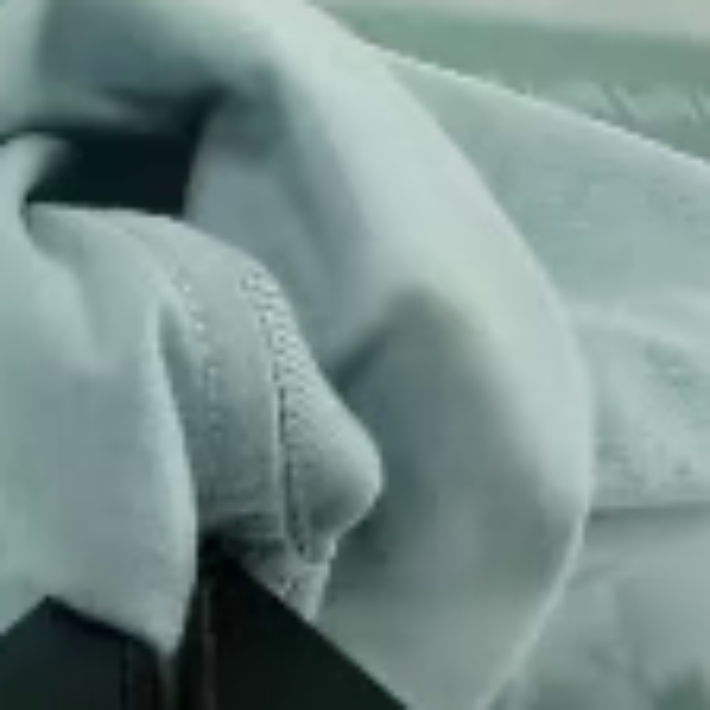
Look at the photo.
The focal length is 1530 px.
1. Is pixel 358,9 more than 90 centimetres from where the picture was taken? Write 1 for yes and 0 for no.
0
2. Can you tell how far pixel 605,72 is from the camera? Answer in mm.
about 424 millimetres
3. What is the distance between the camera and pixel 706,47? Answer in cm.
about 45.3 centimetres
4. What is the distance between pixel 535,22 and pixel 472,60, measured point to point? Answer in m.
about 0.026 metres
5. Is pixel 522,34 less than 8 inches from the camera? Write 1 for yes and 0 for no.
0
